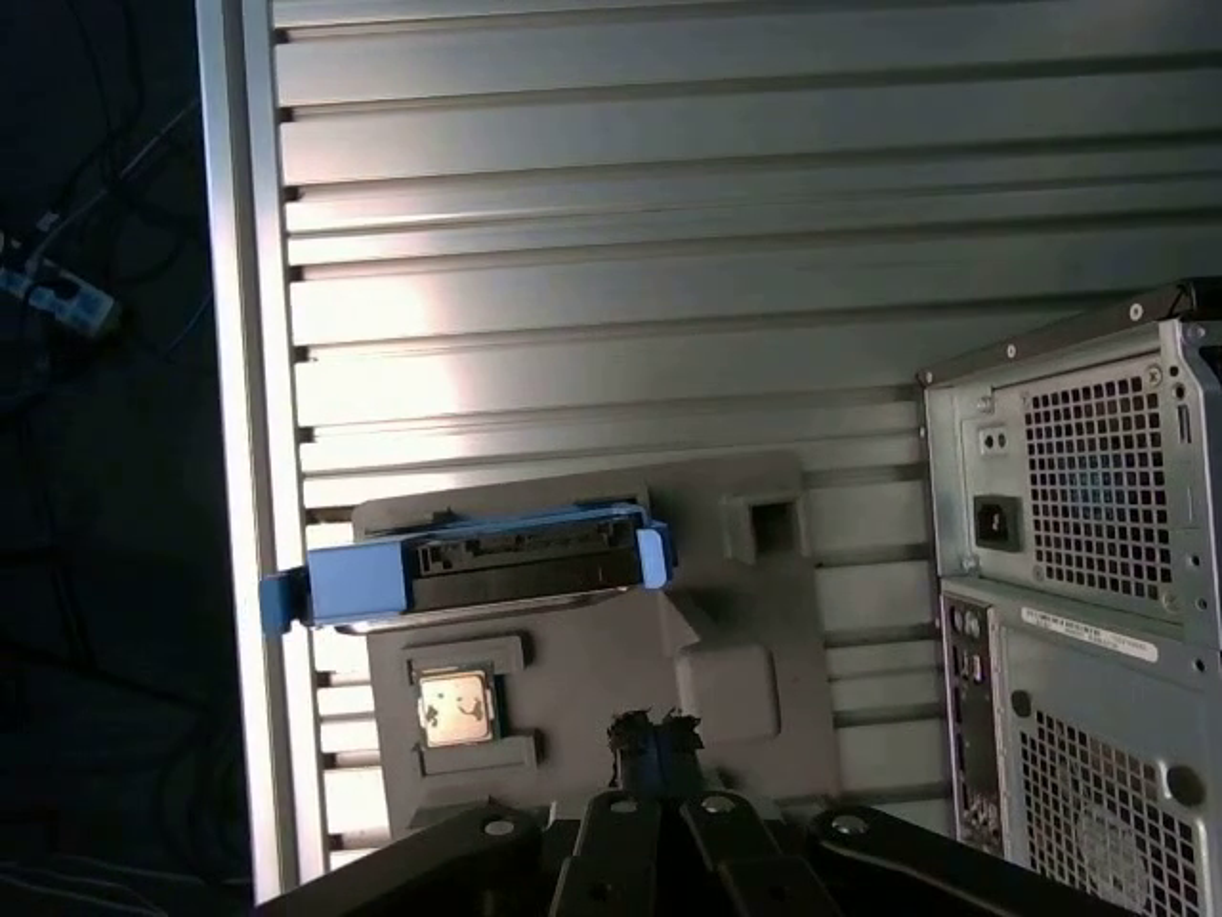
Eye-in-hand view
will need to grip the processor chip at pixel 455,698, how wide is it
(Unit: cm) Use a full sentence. Side to side, the width of the processor chip at pixel 455,698 is about 3.3 cm.
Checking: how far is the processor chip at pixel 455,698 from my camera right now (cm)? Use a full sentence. The processor chip at pixel 455,698 appears at a camera distance of 34.7 cm.
